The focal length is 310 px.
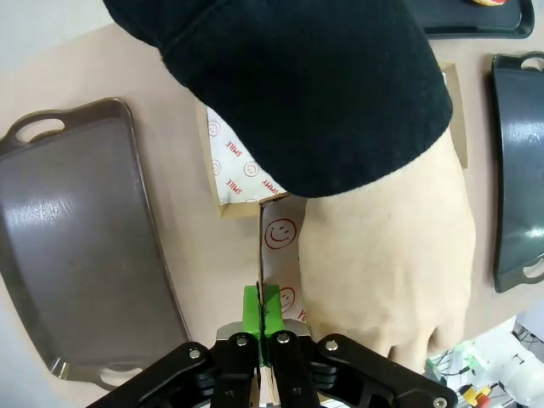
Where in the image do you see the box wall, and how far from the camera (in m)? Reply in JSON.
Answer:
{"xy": [280, 242], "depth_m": 0.151}

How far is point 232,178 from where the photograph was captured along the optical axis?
1.162ft

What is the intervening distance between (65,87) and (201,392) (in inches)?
15.26

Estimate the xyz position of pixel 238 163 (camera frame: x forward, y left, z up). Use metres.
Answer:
(0.351, 0.039, 0.051)

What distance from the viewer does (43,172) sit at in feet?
1.067

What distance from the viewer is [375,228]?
0.398 feet

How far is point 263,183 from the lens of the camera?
1.175 feet

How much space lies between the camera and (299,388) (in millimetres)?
78

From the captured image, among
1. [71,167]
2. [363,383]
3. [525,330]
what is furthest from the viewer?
[525,330]

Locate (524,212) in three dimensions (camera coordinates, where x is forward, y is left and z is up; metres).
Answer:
(0.402, -0.434, -0.007)

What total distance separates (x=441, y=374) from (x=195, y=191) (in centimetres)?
75.7

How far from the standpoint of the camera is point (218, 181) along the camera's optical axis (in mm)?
354

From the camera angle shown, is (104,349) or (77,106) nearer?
(77,106)

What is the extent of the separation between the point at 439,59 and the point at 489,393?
1.012m

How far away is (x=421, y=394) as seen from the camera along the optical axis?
0.229 feet

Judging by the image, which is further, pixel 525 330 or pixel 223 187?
pixel 525 330

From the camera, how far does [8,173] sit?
0.319 metres

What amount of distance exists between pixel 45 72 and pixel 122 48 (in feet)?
0.395
